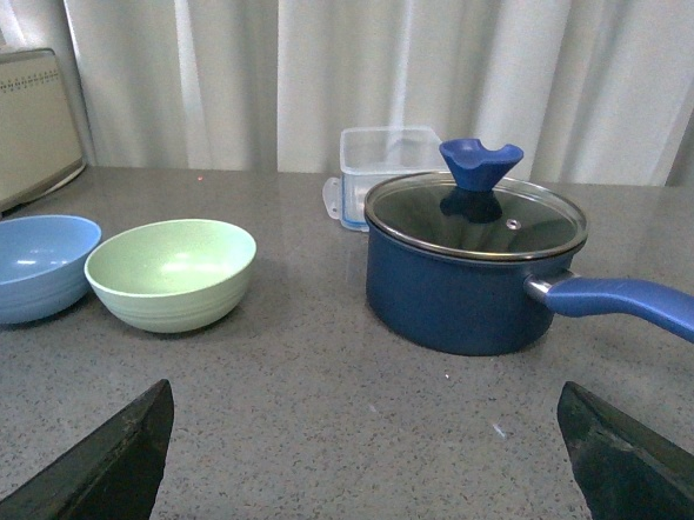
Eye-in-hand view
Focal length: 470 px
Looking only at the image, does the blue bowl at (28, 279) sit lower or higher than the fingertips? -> The blue bowl at (28, 279) is higher in the image.
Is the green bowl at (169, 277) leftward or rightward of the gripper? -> Going by the photo, left.
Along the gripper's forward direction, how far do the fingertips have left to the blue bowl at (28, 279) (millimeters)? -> 226 millimeters from the fingertips.
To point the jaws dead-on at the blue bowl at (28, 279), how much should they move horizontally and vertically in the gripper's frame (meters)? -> Go 0.224 meters to the left and 0.098 meters down.
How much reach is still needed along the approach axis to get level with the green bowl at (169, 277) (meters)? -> Something like 0.300 meters.
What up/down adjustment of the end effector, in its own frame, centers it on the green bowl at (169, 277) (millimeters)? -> Move 137 millimeters down.
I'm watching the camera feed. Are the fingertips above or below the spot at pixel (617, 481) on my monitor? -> In the picture, the fingertips are above the spot at pixel (617, 481).
